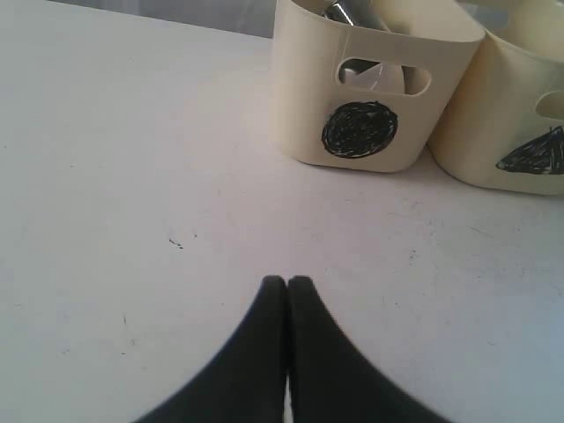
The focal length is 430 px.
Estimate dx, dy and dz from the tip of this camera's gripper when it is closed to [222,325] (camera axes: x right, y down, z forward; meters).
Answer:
(-0.037, 0.049, 0.144)

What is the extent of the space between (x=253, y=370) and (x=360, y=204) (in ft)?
1.073

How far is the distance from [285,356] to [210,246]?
227mm

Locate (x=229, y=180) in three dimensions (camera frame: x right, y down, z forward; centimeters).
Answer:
(-4.5, -1.0, 38.3)

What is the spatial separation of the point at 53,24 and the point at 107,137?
0.298 m

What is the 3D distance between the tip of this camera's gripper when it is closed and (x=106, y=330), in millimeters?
170

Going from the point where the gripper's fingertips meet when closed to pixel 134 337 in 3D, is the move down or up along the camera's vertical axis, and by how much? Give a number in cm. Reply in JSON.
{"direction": "down", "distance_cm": 5.1}

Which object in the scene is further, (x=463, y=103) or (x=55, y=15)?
(x=55, y=15)

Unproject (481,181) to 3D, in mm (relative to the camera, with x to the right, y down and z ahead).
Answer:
(201, -11, 438)

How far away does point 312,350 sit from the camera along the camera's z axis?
0.262 feet

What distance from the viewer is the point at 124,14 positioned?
0.675 metres

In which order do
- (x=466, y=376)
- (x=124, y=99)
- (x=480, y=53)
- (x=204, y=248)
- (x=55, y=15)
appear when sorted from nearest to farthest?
(x=466, y=376) → (x=204, y=248) → (x=480, y=53) → (x=124, y=99) → (x=55, y=15)

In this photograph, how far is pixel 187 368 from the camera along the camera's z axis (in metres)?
0.239

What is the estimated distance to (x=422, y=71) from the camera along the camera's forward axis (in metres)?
0.366

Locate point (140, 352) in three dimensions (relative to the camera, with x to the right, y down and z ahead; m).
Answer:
(-0.077, 0.089, 0.241)

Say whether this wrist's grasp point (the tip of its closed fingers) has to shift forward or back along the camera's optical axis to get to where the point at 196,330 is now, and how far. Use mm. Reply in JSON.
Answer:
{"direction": "forward", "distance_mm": 139}

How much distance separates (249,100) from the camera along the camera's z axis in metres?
0.517

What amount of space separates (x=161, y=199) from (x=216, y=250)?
69 millimetres

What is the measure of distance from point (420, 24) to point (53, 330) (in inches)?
18.28

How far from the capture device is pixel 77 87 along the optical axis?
0.466 meters

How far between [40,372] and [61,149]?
0.684 ft

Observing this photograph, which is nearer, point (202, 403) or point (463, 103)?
point (202, 403)

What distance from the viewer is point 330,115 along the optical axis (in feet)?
1.233

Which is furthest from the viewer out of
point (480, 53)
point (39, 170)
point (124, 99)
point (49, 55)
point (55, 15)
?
point (55, 15)

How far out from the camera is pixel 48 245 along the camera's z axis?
289 millimetres

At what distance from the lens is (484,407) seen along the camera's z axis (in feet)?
0.829

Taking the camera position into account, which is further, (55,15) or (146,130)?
(55,15)
